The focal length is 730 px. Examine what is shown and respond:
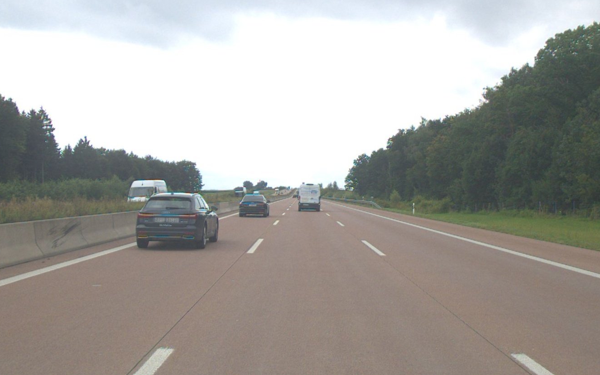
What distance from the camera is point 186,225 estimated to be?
17.4 metres

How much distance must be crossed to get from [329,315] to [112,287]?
4.30 m

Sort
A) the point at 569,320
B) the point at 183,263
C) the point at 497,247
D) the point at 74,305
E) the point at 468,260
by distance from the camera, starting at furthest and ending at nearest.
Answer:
the point at 497,247, the point at 468,260, the point at 183,263, the point at 74,305, the point at 569,320

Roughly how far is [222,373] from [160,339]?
1.48m

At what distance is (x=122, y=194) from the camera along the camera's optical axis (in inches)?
1082

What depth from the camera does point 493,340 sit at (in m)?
7.90

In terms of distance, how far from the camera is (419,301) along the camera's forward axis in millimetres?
10680

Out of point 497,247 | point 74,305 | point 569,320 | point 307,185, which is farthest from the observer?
point 307,185

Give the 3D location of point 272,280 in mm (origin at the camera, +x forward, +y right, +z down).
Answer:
(13147, -490, 1595)

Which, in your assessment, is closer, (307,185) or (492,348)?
(492,348)

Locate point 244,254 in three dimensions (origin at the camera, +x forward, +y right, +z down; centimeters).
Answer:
(1870, -142, 164)

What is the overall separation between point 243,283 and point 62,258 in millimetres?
6438

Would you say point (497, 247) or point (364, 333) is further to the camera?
point (497, 247)

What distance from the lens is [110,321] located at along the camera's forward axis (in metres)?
8.75

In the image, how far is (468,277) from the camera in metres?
14.0

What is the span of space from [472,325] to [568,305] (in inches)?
91.8

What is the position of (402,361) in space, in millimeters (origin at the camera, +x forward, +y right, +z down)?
(6864, 971, 1562)

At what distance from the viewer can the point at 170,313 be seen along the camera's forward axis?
370 inches

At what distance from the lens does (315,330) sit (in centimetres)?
835

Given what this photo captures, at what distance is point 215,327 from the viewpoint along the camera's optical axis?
8510 mm

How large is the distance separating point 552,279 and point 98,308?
330 inches

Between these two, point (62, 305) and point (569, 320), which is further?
point (62, 305)

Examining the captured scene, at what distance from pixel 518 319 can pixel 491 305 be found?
3.68 ft
